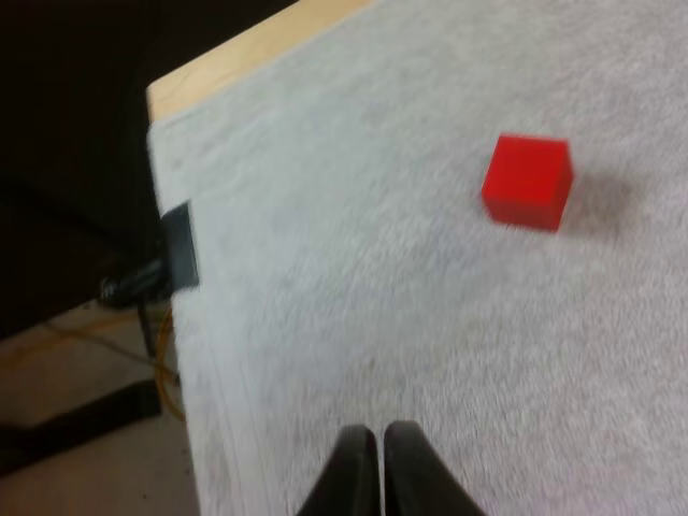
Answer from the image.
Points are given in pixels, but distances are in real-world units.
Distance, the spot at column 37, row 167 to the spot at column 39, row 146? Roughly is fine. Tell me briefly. ~58 millimeters
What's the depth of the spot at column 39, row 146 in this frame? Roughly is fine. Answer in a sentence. Its depth is about 987 millimeters.
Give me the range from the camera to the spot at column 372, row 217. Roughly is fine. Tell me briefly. 438 millimeters, roughly.
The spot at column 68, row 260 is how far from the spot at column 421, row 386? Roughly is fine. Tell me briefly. approx 1157 millimeters
